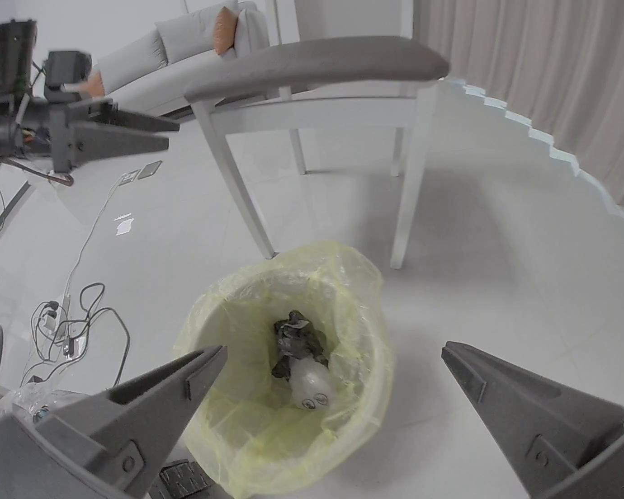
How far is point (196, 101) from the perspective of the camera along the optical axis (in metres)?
0.282

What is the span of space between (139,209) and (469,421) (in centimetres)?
129.4

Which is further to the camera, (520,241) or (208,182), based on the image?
(208,182)

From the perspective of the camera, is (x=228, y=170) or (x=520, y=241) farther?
(x=520, y=241)

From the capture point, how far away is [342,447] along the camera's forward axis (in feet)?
0.592

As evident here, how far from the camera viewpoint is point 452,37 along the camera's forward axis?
1136mm

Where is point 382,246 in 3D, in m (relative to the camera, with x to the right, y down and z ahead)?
(0.181, -0.008, 0.589)

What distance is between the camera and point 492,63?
0.891 m

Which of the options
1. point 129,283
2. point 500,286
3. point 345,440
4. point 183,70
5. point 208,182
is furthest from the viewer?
point 183,70

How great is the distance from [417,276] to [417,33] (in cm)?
240.9

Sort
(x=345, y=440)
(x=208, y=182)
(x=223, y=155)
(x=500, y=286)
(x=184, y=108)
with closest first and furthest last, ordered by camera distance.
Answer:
(x=345, y=440) < (x=223, y=155) < (x=500, y=286) < (x=208, y=182) < (x=184, y=108)

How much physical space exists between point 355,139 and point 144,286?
96.1 cm

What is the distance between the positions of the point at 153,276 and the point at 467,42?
2183 millimetres

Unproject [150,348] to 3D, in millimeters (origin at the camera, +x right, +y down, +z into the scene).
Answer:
(-415, 257, 520)

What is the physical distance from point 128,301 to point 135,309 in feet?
0.172

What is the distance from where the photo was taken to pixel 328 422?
0.683ft

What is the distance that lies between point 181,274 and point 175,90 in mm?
1454

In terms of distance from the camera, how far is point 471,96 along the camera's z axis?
115.6 centimetres

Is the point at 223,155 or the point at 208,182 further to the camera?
the point at 208,182

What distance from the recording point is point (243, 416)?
0.239m

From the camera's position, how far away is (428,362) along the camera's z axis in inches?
16.07

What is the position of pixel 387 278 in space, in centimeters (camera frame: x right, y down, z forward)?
(17.8, 7.0, 53.8)

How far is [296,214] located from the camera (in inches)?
28.11
